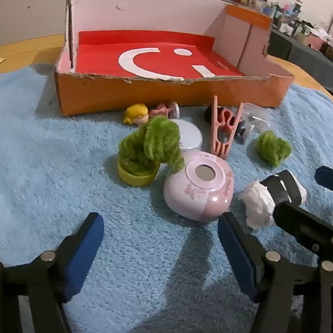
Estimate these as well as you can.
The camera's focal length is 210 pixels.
1. How far are the open orange cardboard box @ column 171, row 93 and the green fuzzy ball @ column 273, row 148 from each other in centimeters?
10.6 cm.
2. What is the distance between the camera and the small blonde doll @ column 137, row 114 in centimeters?
17.2 cm.
3. The pink clip @ column 224, row 128 — depth in centimeters?
17.8 cm.
4. Which is nearest the camera out of the yellow pot @ column 137, row 178 and the spot at pixel column 85, row 99?
The yellow pot @ column 137, row 178.
5. In this picture, how far from the camera is the pink round case @ column 199, row 186 in centimeters?
11.6 cm.
